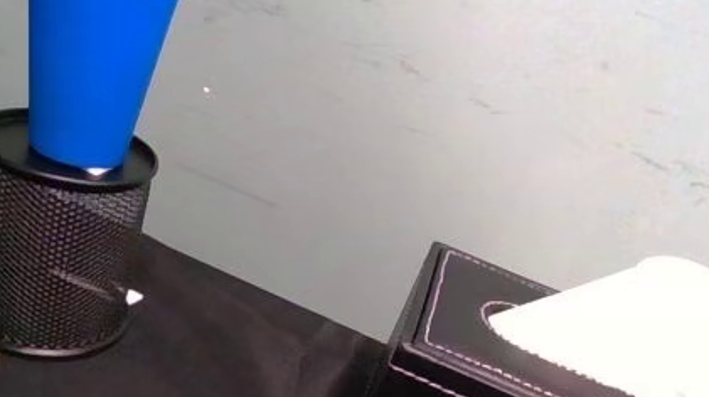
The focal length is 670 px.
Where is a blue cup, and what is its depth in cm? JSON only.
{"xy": [100, 15], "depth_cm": 25.9}
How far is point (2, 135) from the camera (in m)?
0.30
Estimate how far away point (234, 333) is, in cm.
39.3
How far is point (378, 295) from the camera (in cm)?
71.5
